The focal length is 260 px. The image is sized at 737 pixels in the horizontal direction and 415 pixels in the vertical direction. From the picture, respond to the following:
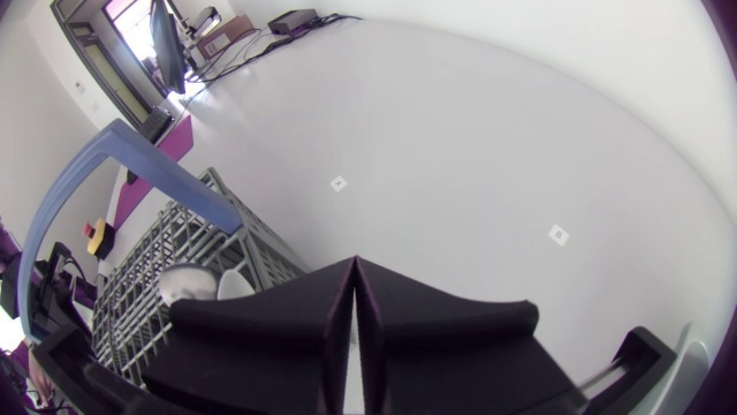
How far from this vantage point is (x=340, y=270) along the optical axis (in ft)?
0.27

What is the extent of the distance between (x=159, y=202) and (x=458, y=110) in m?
0.56

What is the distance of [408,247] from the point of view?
0.23 m

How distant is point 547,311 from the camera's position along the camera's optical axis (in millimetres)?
151

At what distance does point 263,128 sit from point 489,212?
0.38 meters

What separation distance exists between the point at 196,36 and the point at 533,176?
1253mm

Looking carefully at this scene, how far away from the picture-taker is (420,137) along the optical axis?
0.969ft

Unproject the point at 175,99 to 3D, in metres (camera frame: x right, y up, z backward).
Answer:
(-0.778, 0.403, -0.867)

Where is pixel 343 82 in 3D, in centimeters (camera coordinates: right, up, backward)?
(-2.5, 19.5, -42.8)

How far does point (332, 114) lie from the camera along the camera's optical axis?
0.38m

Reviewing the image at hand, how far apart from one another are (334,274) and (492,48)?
18.69 inches

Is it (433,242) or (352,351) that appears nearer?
(352,351)

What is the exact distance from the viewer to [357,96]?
1.271 feet

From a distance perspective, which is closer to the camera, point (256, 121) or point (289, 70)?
point (256, 121)

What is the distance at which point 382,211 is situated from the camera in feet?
0.84

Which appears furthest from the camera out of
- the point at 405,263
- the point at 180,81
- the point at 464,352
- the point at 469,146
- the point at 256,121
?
the point at 180,81

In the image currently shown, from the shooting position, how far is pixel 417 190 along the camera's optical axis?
256mm

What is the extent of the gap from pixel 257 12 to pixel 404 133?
1.68m

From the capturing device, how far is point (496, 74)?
1.064 feet

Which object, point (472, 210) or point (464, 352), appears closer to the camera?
point (464, 352)

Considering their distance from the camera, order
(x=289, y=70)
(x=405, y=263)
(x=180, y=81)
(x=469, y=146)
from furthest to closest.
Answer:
(x=180, y=81), (x=289, y=70), (x=469, y=146), (x=405, y=263)

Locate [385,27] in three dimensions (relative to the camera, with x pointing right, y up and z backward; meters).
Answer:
(0.067, 0.411, -0.548)

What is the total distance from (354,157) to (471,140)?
0.456 feet
